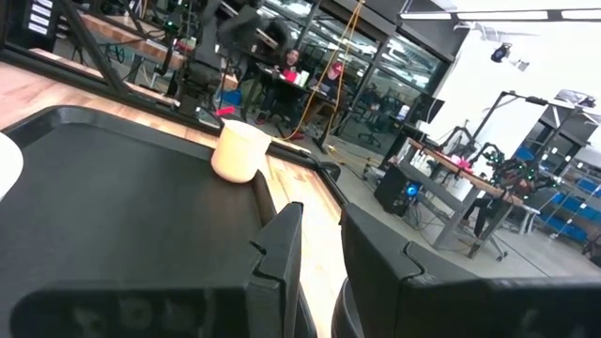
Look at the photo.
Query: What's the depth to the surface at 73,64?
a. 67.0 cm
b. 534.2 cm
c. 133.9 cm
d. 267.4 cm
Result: a
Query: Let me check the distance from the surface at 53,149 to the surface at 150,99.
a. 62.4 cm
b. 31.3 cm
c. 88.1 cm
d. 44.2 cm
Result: b
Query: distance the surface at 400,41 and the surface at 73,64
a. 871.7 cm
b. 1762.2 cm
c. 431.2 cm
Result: c
